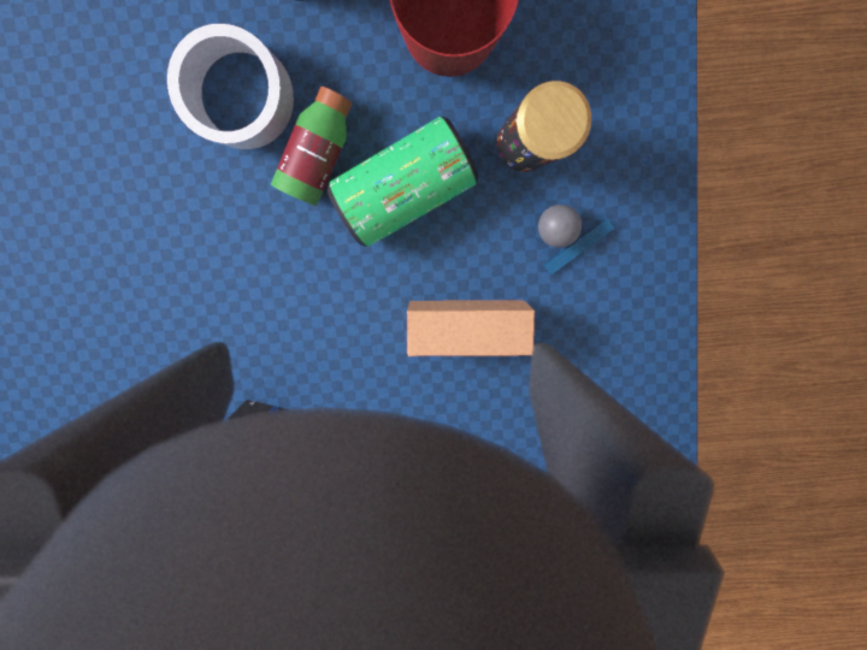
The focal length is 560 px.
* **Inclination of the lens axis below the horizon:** 79 degrees
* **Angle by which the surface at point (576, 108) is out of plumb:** 90 degrees
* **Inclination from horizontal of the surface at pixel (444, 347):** 0 degrees
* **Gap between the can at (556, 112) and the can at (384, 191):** 3 centimeters
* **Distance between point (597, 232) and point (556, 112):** 17 centimeters
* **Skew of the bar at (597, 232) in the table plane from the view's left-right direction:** 37 degrees
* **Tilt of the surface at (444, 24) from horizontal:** 0 degrees
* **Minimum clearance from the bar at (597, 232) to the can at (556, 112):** 8 centimeters
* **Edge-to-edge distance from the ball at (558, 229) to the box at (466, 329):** 6 centimeters
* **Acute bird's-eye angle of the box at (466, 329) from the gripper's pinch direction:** 1 degree
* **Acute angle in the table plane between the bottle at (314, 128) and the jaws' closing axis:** 65 degrees
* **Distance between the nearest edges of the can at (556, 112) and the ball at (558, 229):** 4 centimeters
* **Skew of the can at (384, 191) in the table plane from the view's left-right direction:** 30 degrees
